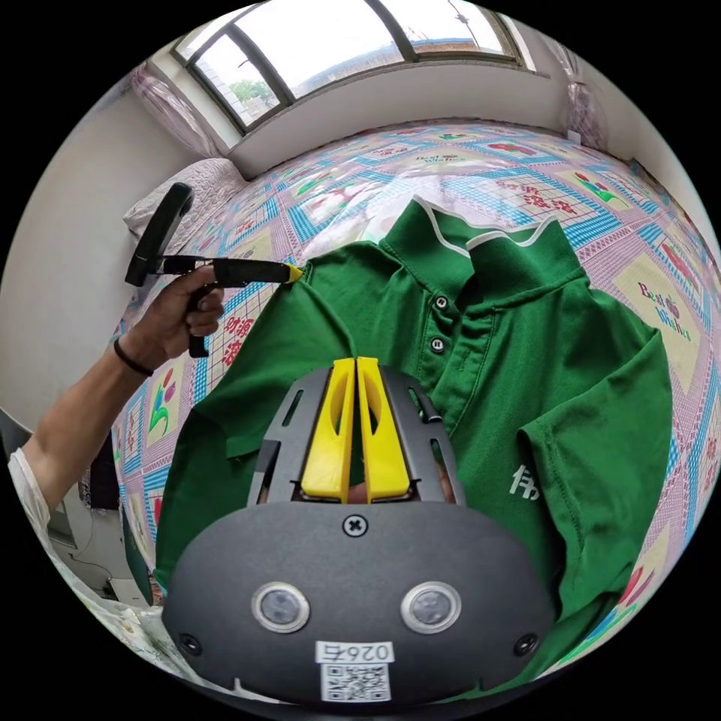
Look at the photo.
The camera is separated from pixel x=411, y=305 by 24.5 cm.
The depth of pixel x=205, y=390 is 35.3 cm.
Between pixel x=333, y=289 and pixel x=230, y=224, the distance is 107.8 cm.
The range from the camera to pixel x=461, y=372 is 20.1 cm.
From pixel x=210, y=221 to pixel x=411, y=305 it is 213.5 cm.
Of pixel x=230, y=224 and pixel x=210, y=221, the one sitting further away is pixel x=210, y=221.
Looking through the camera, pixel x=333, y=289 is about 31.8 cm away.
